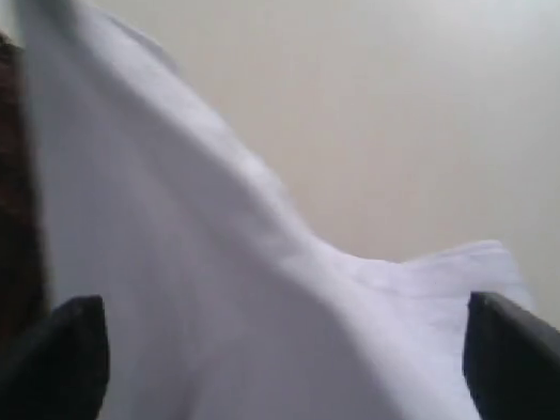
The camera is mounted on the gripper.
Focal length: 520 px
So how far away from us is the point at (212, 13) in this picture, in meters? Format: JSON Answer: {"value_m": 0.506}
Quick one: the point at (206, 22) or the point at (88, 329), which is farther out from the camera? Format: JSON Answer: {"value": "point at (206, 22)"}
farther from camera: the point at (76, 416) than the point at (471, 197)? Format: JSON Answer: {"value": false}
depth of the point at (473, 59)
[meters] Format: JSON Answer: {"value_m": 0.384}
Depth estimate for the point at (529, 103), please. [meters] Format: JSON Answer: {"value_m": 0.354}
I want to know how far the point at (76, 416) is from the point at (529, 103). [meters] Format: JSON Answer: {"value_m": 0.345}
